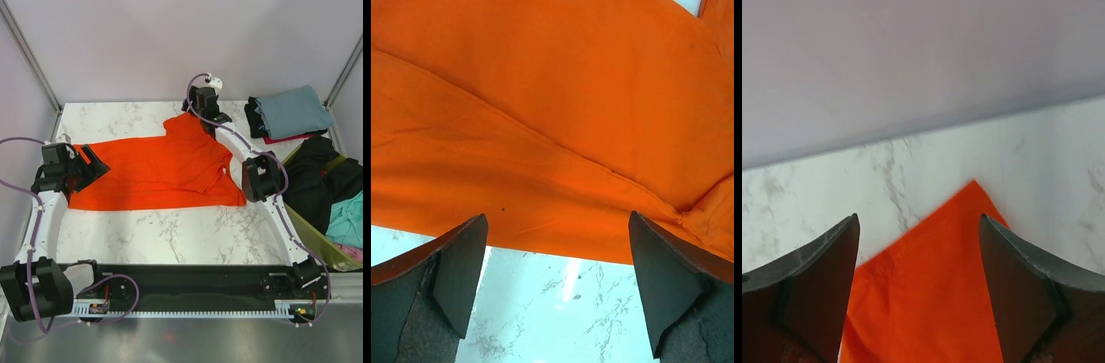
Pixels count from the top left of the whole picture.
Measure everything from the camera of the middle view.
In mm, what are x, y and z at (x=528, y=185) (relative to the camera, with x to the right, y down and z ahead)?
(-23, 4, 296)

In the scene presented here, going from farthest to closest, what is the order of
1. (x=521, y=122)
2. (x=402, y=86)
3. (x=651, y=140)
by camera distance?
1. (x=651, y=140)
2. (x=521, y=122)
3. (x=402, y=86)

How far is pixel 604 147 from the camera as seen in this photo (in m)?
0.329

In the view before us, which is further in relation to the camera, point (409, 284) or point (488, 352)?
point (488, 352)

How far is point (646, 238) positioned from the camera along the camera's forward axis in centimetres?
11.8

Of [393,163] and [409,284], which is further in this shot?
[393,163]

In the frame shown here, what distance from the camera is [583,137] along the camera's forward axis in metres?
0.316

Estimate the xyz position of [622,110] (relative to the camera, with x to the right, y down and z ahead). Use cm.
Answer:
(7.9, -8.0, 33.3)

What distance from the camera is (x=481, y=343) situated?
0.997 feet

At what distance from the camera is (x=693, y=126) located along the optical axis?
0.387 meters

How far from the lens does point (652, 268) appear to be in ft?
0.363

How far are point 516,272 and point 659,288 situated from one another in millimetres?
226

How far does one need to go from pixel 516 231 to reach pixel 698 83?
0.978 ft

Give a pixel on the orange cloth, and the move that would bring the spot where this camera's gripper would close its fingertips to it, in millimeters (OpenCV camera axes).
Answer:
(540, 113), offset (-13, -85, 140)

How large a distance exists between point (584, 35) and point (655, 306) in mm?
272

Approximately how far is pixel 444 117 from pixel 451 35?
0.066m

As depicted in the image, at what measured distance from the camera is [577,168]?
12.46 inches

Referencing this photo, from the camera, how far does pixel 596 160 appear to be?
328 mm
